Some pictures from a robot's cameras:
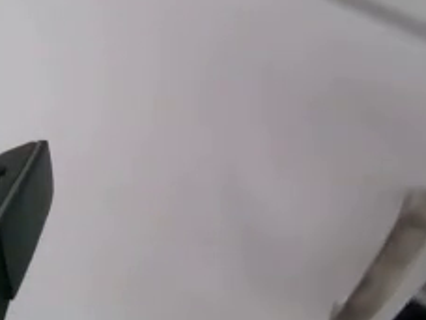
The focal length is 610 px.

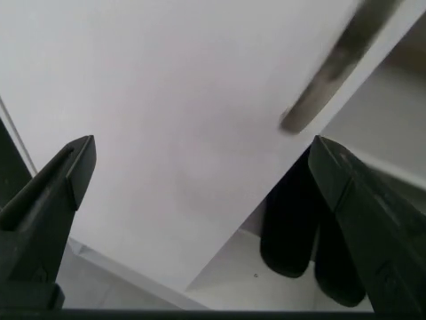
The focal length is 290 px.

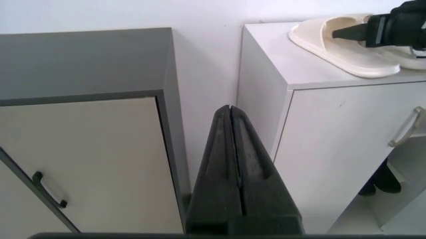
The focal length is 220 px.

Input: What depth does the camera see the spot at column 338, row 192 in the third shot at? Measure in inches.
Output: 16.4
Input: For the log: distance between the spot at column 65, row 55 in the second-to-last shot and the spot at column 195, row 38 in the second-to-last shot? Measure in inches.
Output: 4.4
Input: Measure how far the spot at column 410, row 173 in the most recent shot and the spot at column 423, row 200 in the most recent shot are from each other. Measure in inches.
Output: 2.3
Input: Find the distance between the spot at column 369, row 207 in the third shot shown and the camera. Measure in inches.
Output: 24.7
